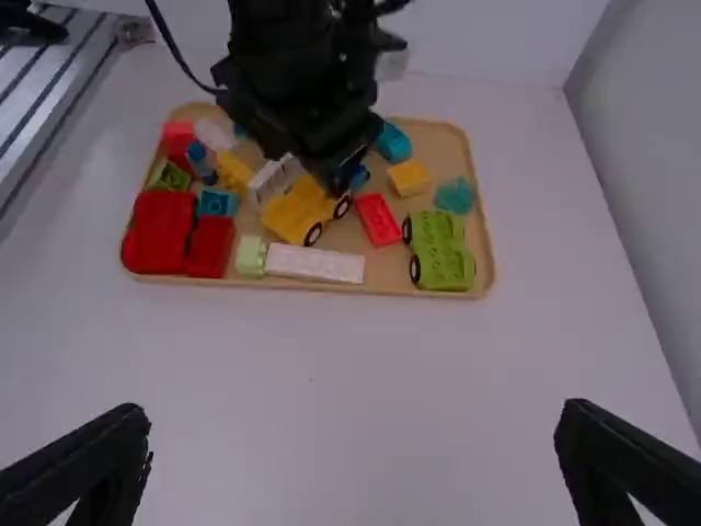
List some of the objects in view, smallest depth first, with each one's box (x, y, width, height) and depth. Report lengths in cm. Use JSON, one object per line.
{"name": "green toy block", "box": [235, 236, 32, 42], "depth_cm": 40.4}
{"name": "red toy block", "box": [122, 191, 74, 83], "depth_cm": 40.6}
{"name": "red toy block", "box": [185, 216, 50, 62], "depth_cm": 40.7}
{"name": "white toy block", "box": [265, 242, 100, 42], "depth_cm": 42.2}
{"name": "green toy car base", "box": [402, 211, 74, 80], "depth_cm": 43.0}
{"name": "teal toy block", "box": [197, 188, 44, 29], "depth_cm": 43.9}
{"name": "yellow toy car base", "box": [261, 174, 89, 73], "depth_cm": 44.2}
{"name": "blue toy figure", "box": [186, 140, 32, 46], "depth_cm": 45.2}
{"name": "yellow toy block", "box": [216, 150, 39, 46], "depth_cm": 45.5}
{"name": "green toy block", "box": [148, 161, 44, 30], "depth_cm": 45.9}
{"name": "red toy block", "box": [355, 193, 47, 54], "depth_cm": 46.2}
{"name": "red toy block", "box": [162, 122, 33, 53], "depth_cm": 47.7}
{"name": "yellow toy block", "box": [388, 160, 44, 37], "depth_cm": 49.1}
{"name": "blue toy figure", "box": [434, 176, 41, 39], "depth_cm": 49.1}
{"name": "wooden tray", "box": [129, 103, 366, 196], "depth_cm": 55.6}

